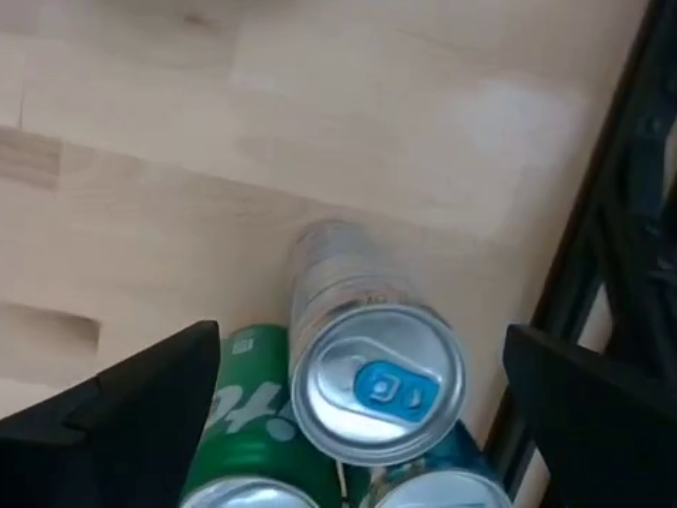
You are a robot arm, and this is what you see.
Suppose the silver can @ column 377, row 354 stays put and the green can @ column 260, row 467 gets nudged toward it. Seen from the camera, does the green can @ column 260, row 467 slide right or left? Right
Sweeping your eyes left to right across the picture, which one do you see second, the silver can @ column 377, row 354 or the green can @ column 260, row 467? The silver can
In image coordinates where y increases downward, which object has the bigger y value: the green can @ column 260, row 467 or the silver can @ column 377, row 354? The green can
